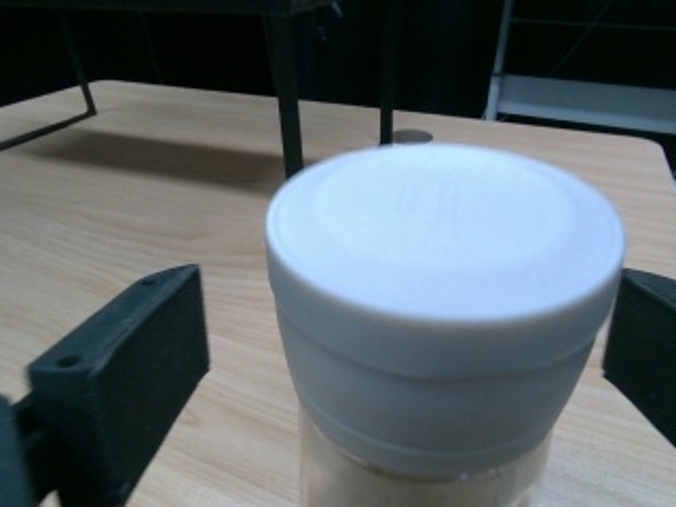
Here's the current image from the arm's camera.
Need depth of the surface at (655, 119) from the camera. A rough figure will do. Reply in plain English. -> Estimated at 5 ft.
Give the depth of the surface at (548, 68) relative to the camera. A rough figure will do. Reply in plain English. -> Approximately 5 ft.
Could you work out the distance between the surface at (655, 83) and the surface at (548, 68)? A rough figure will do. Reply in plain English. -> Just about 1 ft.
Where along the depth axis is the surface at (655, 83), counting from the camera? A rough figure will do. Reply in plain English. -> 5 ft.
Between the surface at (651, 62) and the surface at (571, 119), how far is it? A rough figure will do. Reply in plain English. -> Around 1 ft, point to point.
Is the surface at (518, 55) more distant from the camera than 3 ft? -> yes
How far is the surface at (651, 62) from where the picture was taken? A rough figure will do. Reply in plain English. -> About 5 ft.
